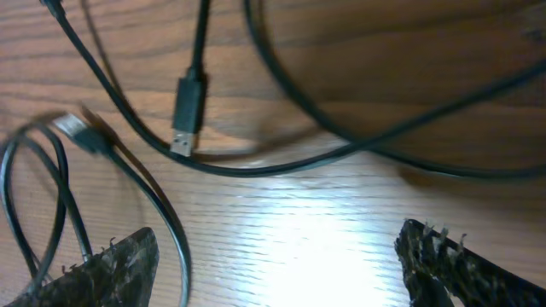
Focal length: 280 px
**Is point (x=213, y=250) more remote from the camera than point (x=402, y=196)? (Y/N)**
Y

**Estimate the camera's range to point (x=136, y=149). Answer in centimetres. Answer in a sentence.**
From the look of it, point (x=136, y=149) is 16.5 cm from the camera.

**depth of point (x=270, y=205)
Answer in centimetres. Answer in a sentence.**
The picture puts point (x=270, y=205) at a depth of 14.1 cm.

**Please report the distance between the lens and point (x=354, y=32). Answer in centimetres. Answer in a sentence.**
The camera is separated from point (x=354, y=32) by 11.7 cm.

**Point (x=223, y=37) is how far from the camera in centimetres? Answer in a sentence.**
Point (x=223, y=37) lies at roughly 13.6 cm from the camera.

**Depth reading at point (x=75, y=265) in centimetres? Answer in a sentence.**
In camera coordinates, point (x=75, y=265) has a depth of 20.0 cm.

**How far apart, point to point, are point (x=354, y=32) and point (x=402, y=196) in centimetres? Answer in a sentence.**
Measured point to point, point (x=354, y=32) and point (x=402, y=196) are 7.3 cm apart.

